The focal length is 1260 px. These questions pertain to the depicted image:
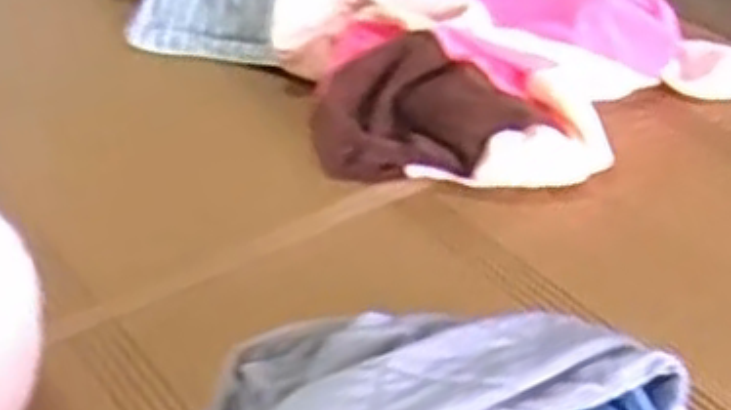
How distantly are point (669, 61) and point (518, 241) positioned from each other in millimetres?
330

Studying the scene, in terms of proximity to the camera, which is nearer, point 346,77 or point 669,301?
point 669,301

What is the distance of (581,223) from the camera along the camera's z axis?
1.137 metres

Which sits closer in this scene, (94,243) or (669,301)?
(669,301)

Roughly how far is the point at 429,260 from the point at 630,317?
184mm

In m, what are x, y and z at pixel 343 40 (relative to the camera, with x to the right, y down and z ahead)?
(-0.023, -0.172, 1.316)

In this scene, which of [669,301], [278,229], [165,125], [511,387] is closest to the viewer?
[511,387]

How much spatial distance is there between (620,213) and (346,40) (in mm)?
353

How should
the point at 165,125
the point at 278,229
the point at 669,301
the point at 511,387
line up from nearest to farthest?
the point at 511,387 → the point at 669,301 → the point at 278,229 → the point at 165,125

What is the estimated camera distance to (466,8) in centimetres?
129.4

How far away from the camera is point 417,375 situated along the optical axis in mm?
816

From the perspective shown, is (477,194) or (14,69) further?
(14,69)

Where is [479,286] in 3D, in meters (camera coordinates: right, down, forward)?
(0.098, 0.069, 1.070)

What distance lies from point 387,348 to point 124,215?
440mm

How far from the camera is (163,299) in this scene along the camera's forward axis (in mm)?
1078

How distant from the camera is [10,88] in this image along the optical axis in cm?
139.1

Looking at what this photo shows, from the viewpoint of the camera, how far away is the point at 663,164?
1.192 meters

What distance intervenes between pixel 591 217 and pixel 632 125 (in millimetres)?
146

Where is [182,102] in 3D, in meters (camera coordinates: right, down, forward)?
(-0.194, -0.109, 1.363)

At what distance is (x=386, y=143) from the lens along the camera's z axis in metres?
1.204

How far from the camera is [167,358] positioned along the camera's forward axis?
1.003 metres

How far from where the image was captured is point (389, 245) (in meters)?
1.123

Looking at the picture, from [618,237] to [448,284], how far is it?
0.546 ft
